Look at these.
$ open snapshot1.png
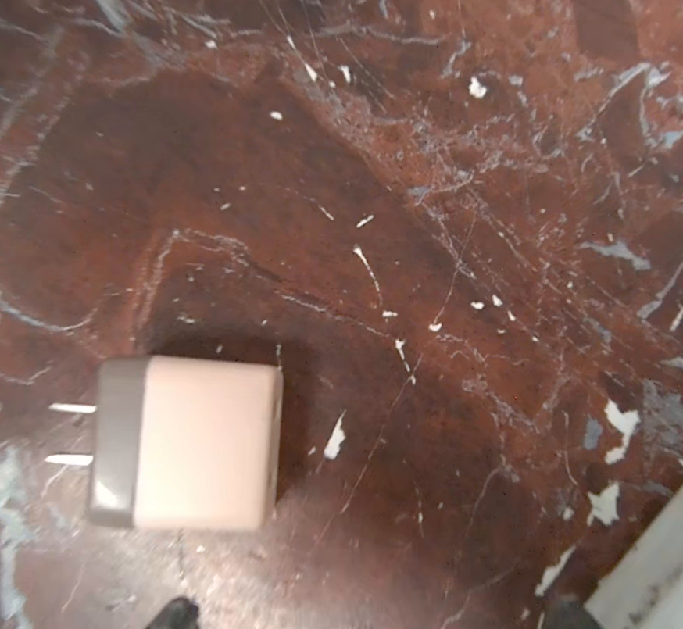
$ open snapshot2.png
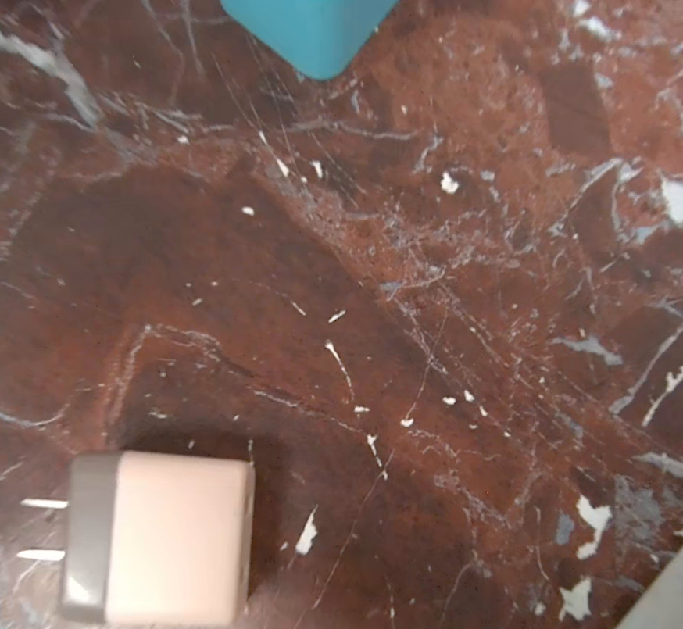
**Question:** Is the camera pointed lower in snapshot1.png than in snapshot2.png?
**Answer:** yes

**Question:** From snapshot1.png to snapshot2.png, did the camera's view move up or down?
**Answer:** up

